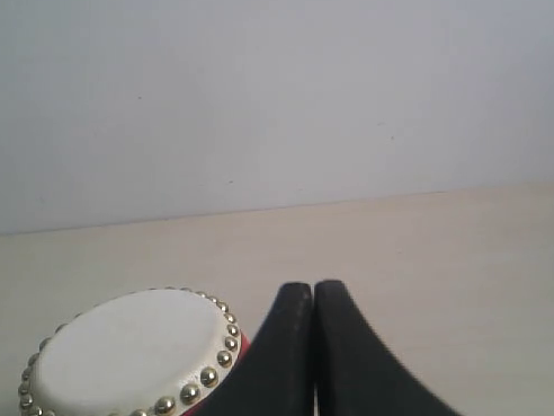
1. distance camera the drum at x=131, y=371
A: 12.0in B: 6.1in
A
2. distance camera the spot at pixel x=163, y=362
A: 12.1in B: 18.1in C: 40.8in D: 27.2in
A
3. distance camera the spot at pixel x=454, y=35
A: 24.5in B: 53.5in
A
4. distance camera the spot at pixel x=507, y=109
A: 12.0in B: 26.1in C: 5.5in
B
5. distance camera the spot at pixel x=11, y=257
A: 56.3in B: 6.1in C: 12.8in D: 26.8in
D
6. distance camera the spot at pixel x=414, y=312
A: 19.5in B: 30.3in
A
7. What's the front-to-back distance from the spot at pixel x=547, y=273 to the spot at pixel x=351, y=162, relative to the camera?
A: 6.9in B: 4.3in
A
